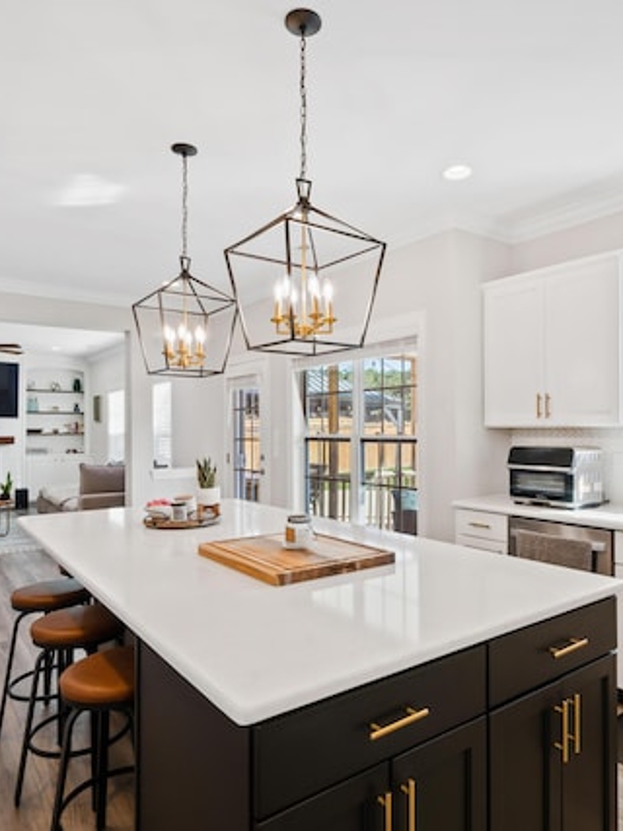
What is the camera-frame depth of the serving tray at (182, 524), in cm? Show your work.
Edges: (143, 521), (218, 524)
Actual span across the line of sight ~ 34.2 cm
Span in pixels = sqrt((218 - 143)**2 + (524 - 521)**2) = 75 px
Focal length ~ 600 px
Distance from the camera = focal length * actual span / span in pixels = 600 * 34.2 / 75 = 273.6 cm
